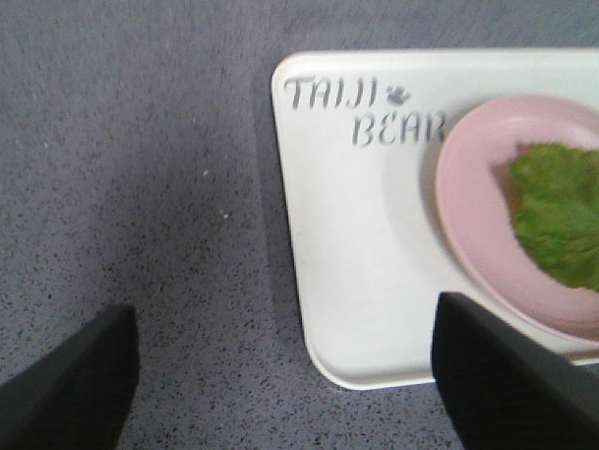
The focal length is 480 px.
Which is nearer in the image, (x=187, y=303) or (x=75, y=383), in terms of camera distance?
(x=75, y=383)

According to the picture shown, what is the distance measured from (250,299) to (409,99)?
204 millimetres

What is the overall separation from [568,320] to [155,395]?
27.1 centimetres

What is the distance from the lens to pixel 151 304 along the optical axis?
1.017 feet

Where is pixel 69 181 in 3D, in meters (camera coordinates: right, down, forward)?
(-0.159, -0.030, 0.331)

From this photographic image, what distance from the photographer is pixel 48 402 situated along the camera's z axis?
7.5 centimetres

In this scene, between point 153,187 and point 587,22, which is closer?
point 153,187

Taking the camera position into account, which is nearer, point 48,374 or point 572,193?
point 48,374

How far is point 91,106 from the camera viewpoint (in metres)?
0.35

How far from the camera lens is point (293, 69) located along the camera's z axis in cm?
38.5

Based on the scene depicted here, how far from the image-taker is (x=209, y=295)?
0.32 meters

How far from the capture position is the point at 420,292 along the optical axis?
33.7 centimetres

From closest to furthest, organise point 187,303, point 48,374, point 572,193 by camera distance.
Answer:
point 48,374 < point 187,303 < point 572,193

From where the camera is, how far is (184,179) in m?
0.34

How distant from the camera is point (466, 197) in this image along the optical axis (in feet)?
1.18

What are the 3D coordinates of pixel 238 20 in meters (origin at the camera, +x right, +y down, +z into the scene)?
(-0.050, -0.168, 0.394)

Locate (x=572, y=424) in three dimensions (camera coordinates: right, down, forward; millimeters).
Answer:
(38, 28, 70)

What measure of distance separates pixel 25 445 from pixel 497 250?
1.100 feet

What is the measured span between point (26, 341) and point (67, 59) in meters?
0.21

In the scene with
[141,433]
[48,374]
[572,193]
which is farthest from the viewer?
[572,193]

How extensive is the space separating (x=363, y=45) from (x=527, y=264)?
212mm

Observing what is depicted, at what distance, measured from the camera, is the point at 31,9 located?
1.219 ft

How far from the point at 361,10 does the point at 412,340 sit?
27.3cm
